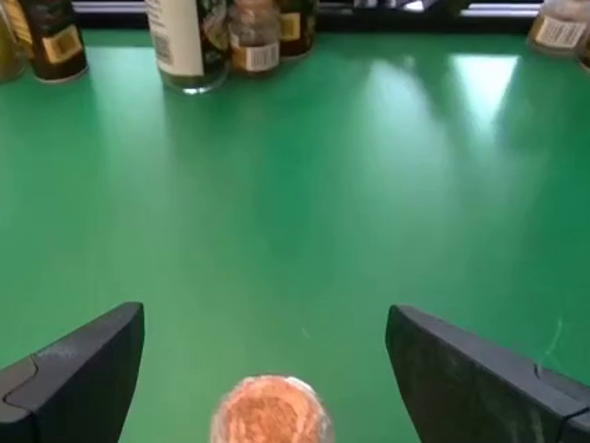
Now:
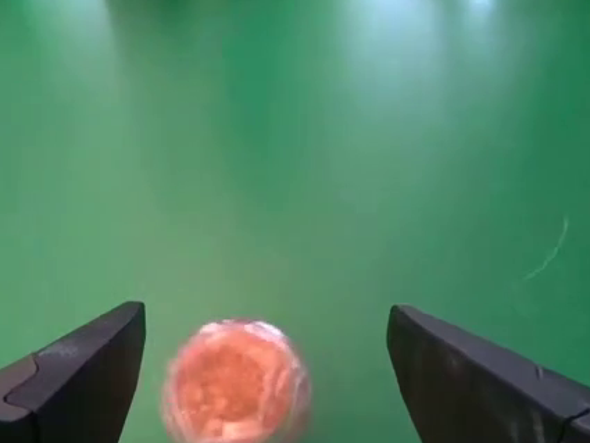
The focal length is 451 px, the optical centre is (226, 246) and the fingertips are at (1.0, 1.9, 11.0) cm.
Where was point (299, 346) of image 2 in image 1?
[324, 401]
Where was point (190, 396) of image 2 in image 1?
[235, 431]
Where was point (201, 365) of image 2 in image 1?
[245, 407]
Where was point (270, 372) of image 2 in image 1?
[301, 415]
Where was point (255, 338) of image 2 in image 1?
[290, 387]
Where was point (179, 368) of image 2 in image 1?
[227, 408]
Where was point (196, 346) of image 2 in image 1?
[241, 391]
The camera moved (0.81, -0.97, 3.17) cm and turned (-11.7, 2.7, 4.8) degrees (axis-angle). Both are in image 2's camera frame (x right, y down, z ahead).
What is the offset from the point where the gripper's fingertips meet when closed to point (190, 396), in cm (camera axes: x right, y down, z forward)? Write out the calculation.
In image 1: (235, 431)
Lens distortion: small
With the camera's turn undone = (235, 431) rotated by (11.7, -2.7, -4.8) degrees = (225, 330)
Parallax in y = 330 - 396 = -66 px
Pixels from centre = 330 - 246 = 84 px
Depth = (focal length * move down - pixels from centre * move ahead) / parallax = (451 * (-0.97) - 84 * 3.17) / (-66) = (-437.47 - 266.28) / (-66) = -703.75 / (-66) = 10.7 cm
Right of the camera = (x - centre x) * depth / focal length = (190 - 226) * 10.7 / 451 = -0.9 cm
Down from the camera = (y - centre y) * depth / focal length = (396 - 246) * 10.7 / 451 = 3.6 cm
Offset = (right, down, depth) - fingertips = (-0.9, 3.6, 10.7) - (1.0, 1.9, 11.0) = (-1.9, 1.7, -0.3) cm
Between the fingers? maybe
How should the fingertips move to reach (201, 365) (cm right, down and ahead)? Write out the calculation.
In image 1: (245, 407)
Lens distortion: small
With the camera's turn undone = (245, 407) rotated by (11.7, -2.7, -4.8) degrees = (232, 308)
Parallax in y = 308 - 365 = -57 px
Pixels from centre = 308 - 246 = 62 px
Depth = (focal length * move down - pixels from centre * move ahead) / parallax = (451 * (-0.97) - 62 * 3.17) / (-57) = (-437.47 - 196.54) / (-57) = -634.01 / (-57) = 11.1 cm
Right of the camera = (x - centre x) * depth / focal length = (201 - 226) * 11.1 / 451 = -0.6 cm
Down from the camera = (y - centre y) * depth / focal length = (365 - 246) * 11.1 / 451 = 2.9 cm
Offset = (right, down, depth) - fingertips = (-0.6, 2.9, 11.1) - (1.0, 1.9, 11.0) = (-1.6, 1.0, 0.1) cm
Between the fingers? maybe
